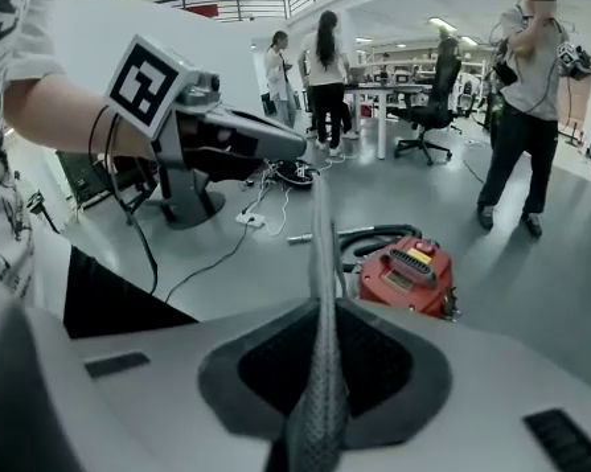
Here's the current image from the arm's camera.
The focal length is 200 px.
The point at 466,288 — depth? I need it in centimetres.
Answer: I'd say 74.3 cm.
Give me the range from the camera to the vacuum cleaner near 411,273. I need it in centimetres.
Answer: The depth is 41.7 cm.
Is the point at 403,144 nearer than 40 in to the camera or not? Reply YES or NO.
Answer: NO
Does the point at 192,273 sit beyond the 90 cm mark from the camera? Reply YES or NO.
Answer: YES
